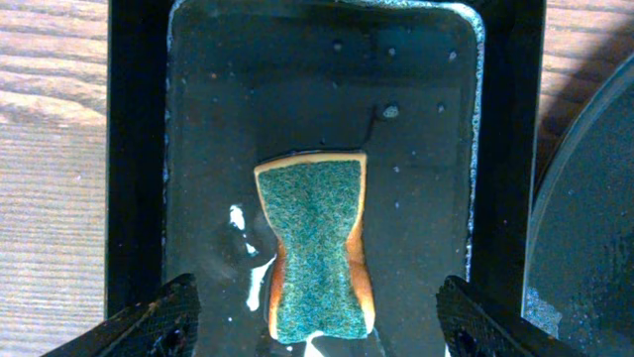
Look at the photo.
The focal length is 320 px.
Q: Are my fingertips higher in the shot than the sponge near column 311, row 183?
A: nope
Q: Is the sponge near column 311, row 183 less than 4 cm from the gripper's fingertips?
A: nope
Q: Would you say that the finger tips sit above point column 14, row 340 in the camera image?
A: yep
